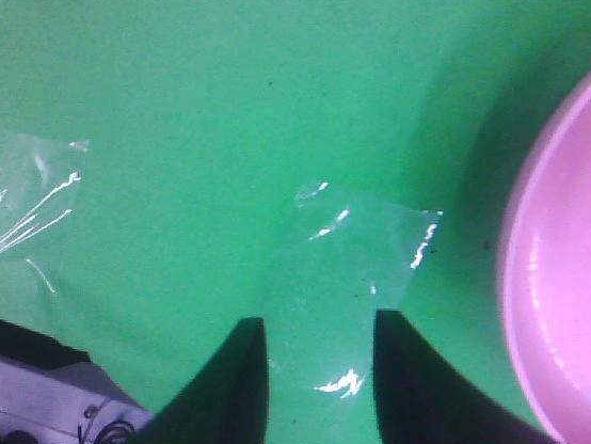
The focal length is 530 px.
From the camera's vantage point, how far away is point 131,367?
24.3 centimetres

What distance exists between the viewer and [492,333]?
229 mm

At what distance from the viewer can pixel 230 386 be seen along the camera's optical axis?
8.7cm

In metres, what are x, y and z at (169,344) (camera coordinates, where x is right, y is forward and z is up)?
(-0.056, 0.239, -0.054)

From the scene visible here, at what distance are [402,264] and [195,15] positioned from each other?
0.426ft

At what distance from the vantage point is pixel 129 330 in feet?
0.783

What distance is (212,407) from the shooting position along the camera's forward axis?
82 mm

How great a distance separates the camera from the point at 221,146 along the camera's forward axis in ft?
0.716

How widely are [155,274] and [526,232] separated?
15.6 centimetres

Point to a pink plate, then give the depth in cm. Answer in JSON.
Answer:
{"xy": [585, 299], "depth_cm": 22.2}

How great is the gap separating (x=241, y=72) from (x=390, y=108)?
61mm

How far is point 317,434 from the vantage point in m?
0.244

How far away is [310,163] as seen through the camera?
0.218 meters

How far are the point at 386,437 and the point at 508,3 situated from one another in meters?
0.169

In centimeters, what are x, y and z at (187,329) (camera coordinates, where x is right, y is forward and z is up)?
(-4.8, 23.7, -4.7)
